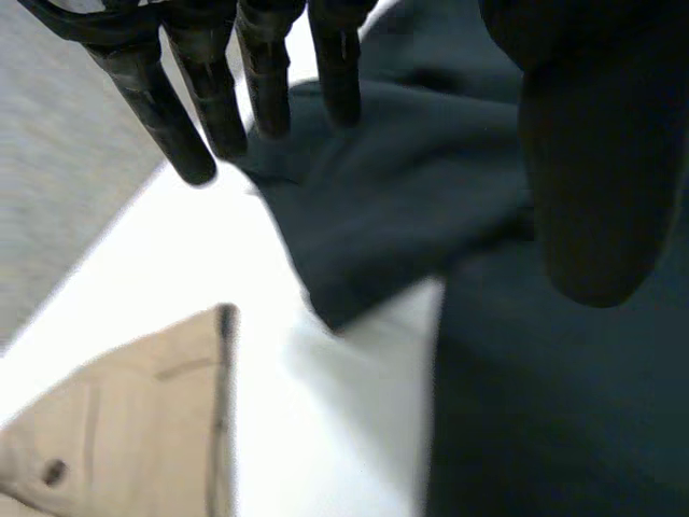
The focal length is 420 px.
Prompt: Which sits closer to the camera, pixel (75, 182) or pixel (405, 380), in this frame?
Response: Pixel (405, 380), it seems.

Prompt: what's the real distance pixel (193, 463) to pixel (67, 207)
Response: Best guess: 499 mm.

Prompt: What's the distance to pixel (67, 207) from the camera position?
Response: Around 599 mm.

Prompt: From where this photo was taken, how far away is pixel (68, 378)?
Response: I'd estimate 326 mm.

Prompt: How far apart, point to point, are pixel (75, 182) and pixel (68, 378)?
Response: It comes to 381 mm.

Prompt: camera to pixel (47, 352) longer than camera to pixel (352, 448)?
Response: Yep

Prompt: how far away is pixel (193, 463) from the camera in this shot
Response: It's roughly 259 mm from the lens.

